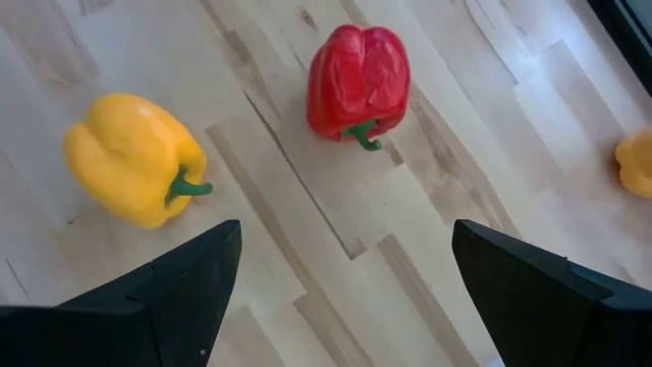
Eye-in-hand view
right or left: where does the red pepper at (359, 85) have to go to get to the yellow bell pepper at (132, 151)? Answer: Left
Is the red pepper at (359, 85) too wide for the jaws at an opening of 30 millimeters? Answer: Yes
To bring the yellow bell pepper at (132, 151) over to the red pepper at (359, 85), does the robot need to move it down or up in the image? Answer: Up
